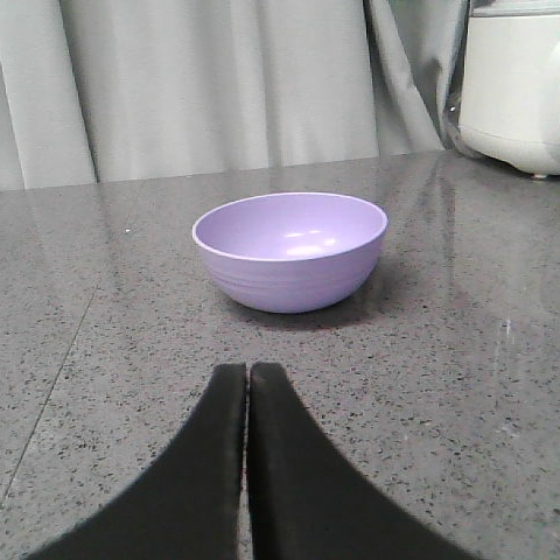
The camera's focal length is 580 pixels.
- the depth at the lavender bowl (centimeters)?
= 45.3
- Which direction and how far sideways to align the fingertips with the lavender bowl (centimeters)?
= right 3.6
